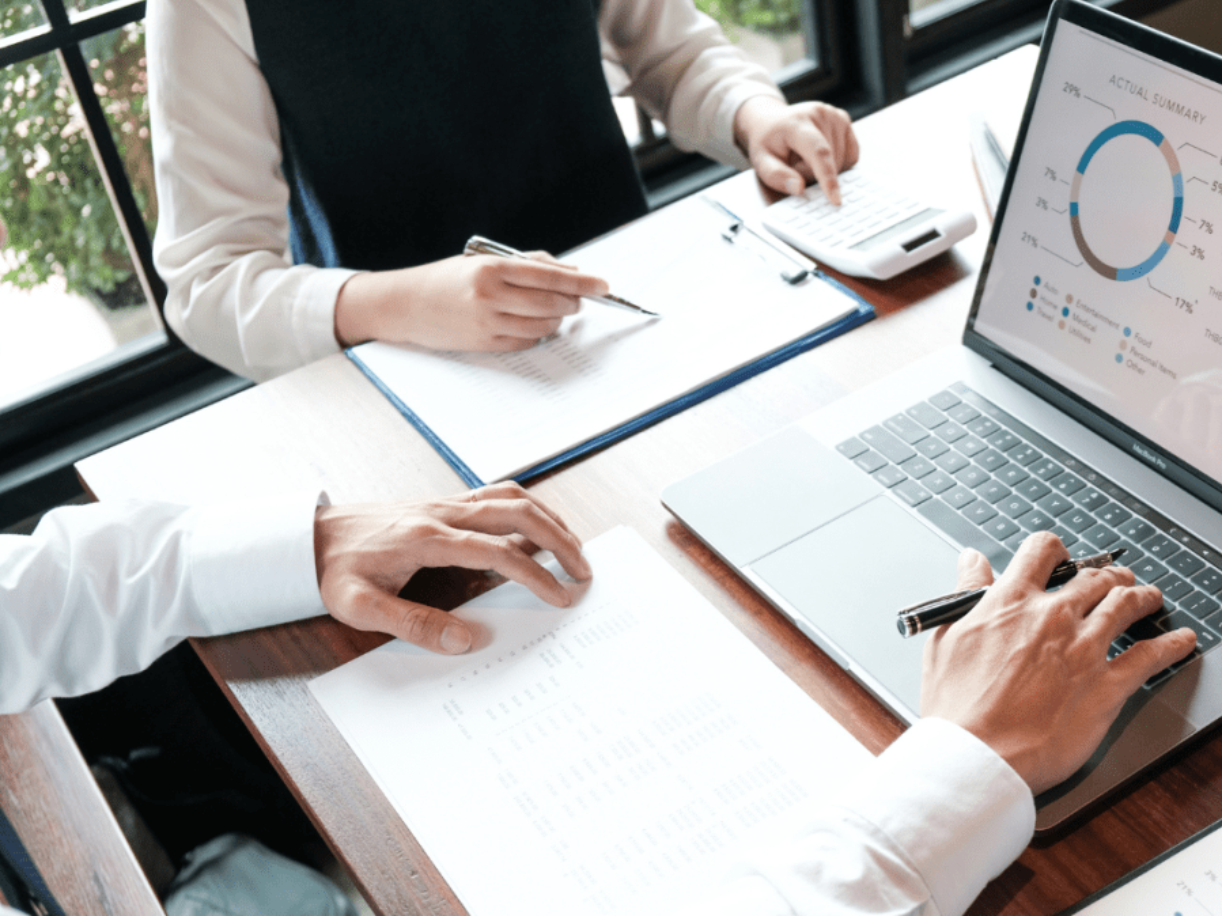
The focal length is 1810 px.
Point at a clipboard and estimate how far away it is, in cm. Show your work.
Position in the image: (615, 348)
Edge pixels: (413, 424), (823, 273)
Size in pixels = √((823 − 413)² + (424 − 273)²) = 437 px
Physical size ≈ 27.5 cm
Distance = focal length × physical size / size in pixels = 1810 × 27.5 / 437 = 113.9 cm
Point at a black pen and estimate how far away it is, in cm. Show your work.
Position in the image: (969, 598)
Edge pixels: (900, 623), (1124, 551)
Size in pixels = √((1124 − 900)² + (623 − 551)²) = 235 px
Physical size ≈ 11.7 cm
Distance = focal length × physical size / size in pixels = 1810 × 11.7 / 235 = 90.1 cm
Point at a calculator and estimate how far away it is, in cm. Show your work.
Position in the image: (867, 227)
Edge pixels: (761, 219), (971, 233)
Size in pixels = √((971 − 761)² + (233 − 219)²) = 210 px
Physical size ≈ 13.9 cm
Distance = focal length × physical size / size in pixels = 1810 × 13.9 / 210 = 119.8 cm
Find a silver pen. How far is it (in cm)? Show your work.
Position in the image: (515, 254)
Edge pixels: (469, 239), (659, 315)
Size in pixels = √((659 − 469)² + (315 − 239)²) = 205 px
Physical size ≈ 13.5 cm
Distance = focal length × physical size / size in pixels = 1810 × 13.5 / 205 = 119.2 cm
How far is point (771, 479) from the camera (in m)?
1.016
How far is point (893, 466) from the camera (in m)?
1.009
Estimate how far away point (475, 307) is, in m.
1.140
